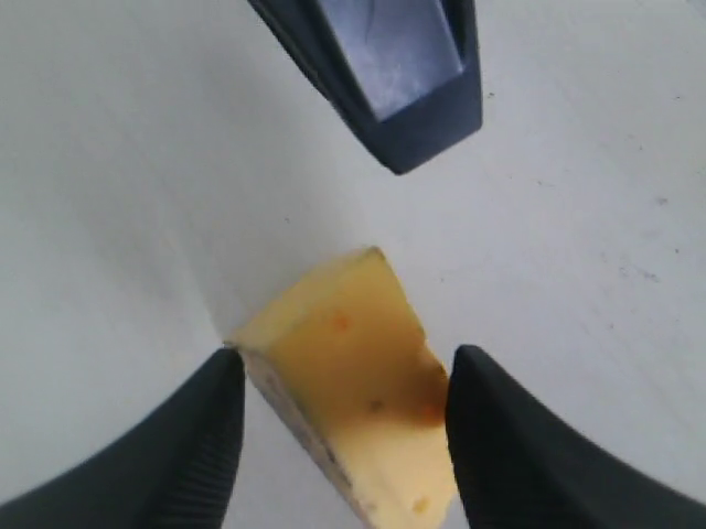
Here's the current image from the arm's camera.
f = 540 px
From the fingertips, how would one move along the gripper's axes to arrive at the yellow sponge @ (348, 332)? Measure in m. left by 0.000 / up by 0.014 / back by 0.002
